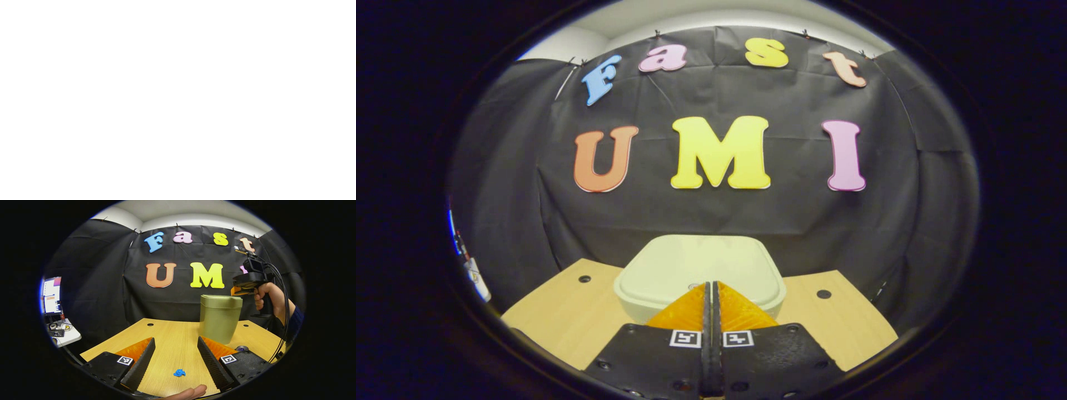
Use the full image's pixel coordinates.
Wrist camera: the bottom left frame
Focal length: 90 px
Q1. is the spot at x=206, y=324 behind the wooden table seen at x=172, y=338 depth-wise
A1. No

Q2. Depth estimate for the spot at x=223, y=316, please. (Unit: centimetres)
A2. 33.7

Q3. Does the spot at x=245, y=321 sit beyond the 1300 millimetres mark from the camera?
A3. No

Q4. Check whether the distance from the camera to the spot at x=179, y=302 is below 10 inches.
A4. No

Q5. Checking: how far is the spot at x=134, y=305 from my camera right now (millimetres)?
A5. 834

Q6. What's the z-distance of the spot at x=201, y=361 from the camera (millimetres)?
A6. 268

